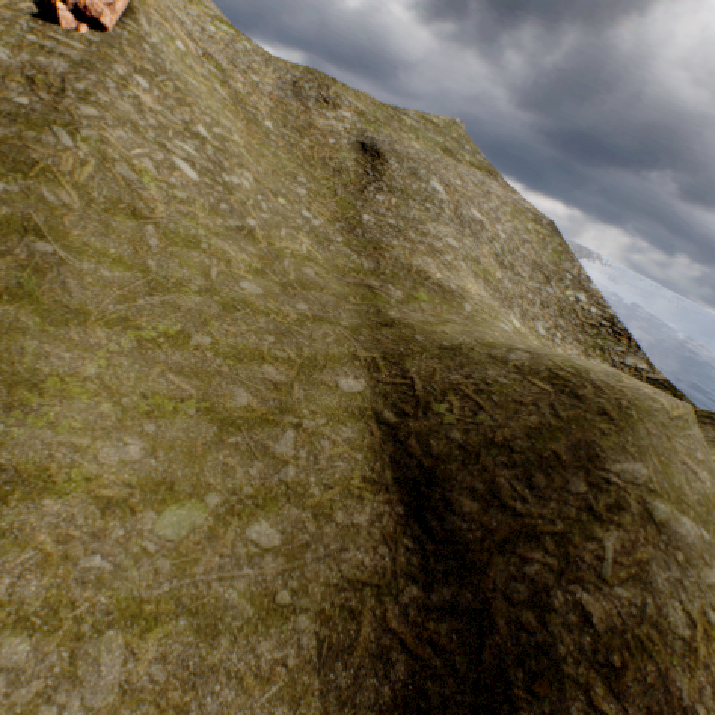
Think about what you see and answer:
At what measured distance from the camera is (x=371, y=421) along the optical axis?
18663 millimetres

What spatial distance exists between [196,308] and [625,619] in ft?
58.3

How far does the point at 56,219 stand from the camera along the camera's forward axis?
18041mm

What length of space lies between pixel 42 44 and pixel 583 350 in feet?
140

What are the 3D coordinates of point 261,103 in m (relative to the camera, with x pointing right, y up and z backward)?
(-8.18, 21.81, -39.74)

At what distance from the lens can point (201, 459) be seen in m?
15.5

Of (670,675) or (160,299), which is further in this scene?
(160,299)

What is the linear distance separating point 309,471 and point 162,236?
1254 centimetres

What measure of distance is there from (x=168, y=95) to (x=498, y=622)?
30.4m

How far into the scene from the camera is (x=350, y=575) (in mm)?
14567

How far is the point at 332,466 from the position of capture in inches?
663

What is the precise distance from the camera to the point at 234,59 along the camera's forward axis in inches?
1663

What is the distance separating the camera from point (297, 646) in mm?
13323

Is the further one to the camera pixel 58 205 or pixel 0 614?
pixel 58 205

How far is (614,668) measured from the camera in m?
13.6

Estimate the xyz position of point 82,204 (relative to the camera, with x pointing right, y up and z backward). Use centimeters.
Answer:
(-1123, 629, -1920)

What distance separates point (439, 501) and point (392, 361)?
6.97 m

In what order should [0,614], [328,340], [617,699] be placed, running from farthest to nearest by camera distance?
[328,340] > [617,699] > [0,614]

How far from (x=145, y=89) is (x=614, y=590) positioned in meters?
31.4

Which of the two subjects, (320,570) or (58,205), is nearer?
(320,570)

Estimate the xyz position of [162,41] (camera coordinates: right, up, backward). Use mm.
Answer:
(-13157, 21346, -30955)

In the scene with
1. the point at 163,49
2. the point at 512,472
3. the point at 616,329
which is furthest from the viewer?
the point at 616,329

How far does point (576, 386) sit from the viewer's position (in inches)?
753
